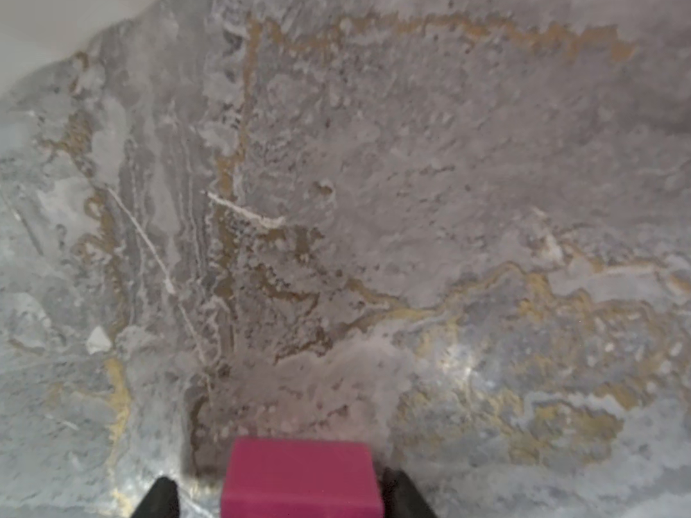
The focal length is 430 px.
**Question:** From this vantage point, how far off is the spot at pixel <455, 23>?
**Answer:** ~0.089 meters.

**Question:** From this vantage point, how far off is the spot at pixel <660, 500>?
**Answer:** ~0.111 meters.

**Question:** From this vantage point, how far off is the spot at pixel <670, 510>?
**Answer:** ~0.112 meters.

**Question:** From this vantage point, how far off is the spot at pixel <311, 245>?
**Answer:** ~0.093 meters.

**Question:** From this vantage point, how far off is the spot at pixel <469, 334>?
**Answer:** ~0.100 meters.

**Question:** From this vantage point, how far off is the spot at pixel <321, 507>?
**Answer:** ~0.082 meters.

